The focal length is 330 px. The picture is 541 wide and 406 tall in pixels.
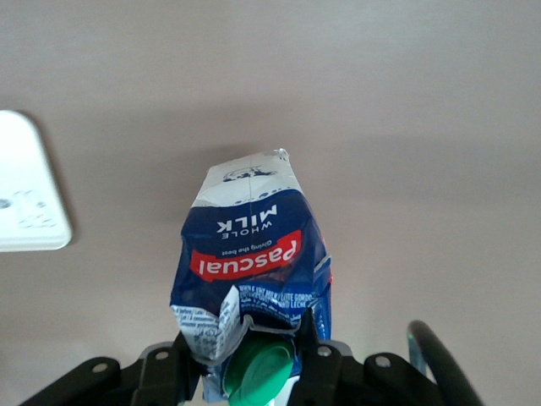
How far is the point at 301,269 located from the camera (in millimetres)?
130

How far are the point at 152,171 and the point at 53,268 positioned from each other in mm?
271

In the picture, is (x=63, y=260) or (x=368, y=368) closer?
(x=368, y=368)

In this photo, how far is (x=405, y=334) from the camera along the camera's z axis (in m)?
0.571

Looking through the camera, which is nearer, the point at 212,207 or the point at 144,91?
the point at 212,207

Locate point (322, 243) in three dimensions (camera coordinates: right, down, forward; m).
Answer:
(0.022, 0.017, 0.144)

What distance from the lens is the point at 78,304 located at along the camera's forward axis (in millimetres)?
589

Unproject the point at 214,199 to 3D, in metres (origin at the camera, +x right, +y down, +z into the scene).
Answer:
(-0.030, -0.003, 0.172)

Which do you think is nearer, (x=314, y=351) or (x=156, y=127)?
(x=314, y=351)

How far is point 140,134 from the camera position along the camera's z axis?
0.455 metres

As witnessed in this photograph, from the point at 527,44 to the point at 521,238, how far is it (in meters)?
0.270

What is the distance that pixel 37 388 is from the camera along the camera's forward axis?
0.691 metres

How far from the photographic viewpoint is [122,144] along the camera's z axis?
462 millimetres

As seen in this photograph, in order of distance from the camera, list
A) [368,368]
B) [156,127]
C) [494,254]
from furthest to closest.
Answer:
[494,254] > [156,127] > [368,368]

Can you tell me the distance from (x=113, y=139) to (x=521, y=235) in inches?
24.02

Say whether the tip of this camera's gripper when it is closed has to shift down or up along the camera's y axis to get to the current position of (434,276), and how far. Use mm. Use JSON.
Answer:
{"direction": "down", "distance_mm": 55}

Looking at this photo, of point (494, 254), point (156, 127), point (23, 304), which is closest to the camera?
point (156, 127)

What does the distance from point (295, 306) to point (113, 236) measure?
1.575ft

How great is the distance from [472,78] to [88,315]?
0.717m

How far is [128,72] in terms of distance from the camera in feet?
1.385

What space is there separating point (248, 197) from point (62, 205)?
459 millimetres

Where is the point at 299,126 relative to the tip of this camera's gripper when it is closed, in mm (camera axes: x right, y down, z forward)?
(47, -164, 273)

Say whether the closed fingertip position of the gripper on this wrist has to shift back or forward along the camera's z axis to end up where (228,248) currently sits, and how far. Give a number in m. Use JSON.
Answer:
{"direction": "back", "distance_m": 0.029}

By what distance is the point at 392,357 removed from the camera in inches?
4.25

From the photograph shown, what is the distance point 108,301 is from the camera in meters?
0.581

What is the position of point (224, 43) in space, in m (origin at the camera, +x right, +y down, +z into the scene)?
(-0.059, -0.199, 0.402)

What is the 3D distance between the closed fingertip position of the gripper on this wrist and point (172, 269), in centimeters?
41.3
